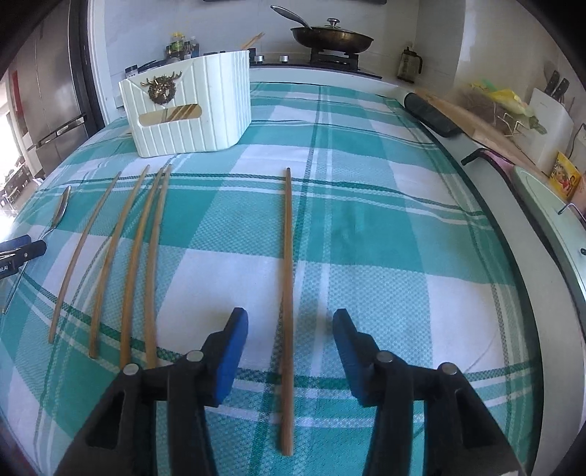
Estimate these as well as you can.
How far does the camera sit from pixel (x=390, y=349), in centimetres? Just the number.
11.5
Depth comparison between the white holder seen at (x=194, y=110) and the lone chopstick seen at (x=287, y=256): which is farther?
white holder
